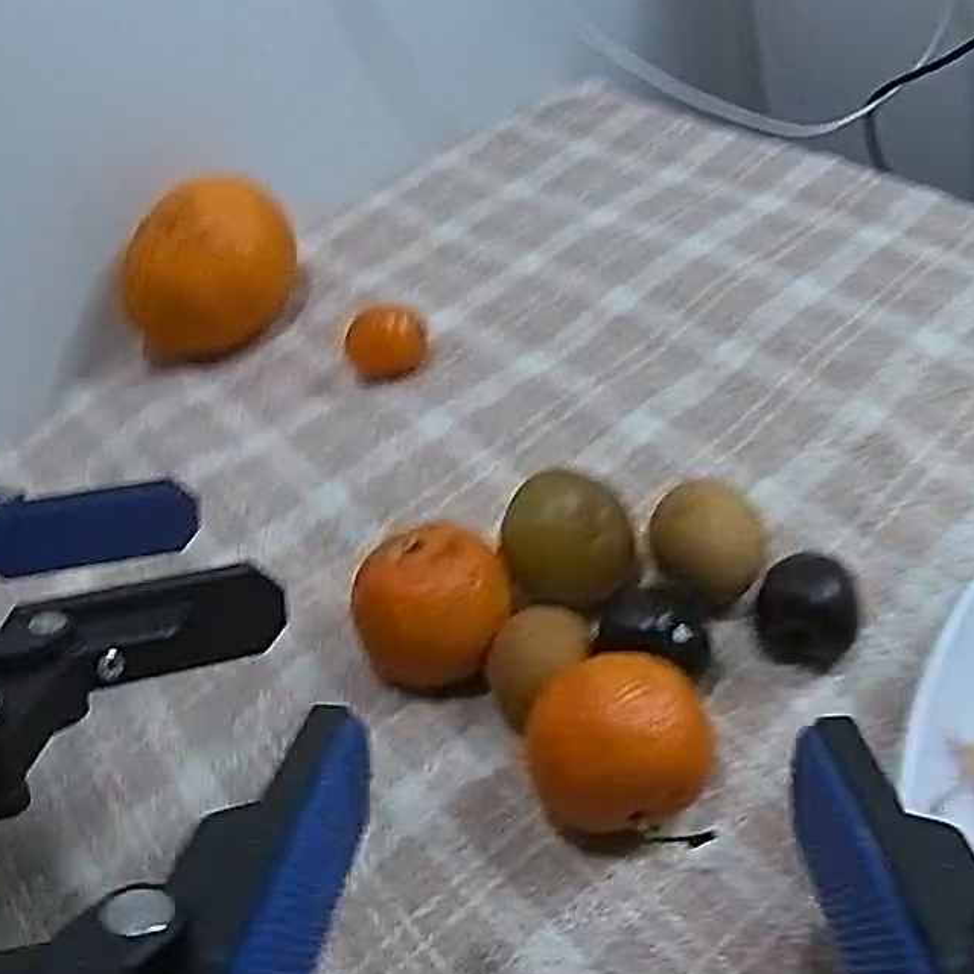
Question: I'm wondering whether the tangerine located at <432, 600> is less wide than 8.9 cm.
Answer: Yes

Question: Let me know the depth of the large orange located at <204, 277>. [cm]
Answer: About 31.9 cm

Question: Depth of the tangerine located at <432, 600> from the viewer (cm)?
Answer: About 20.4 cm

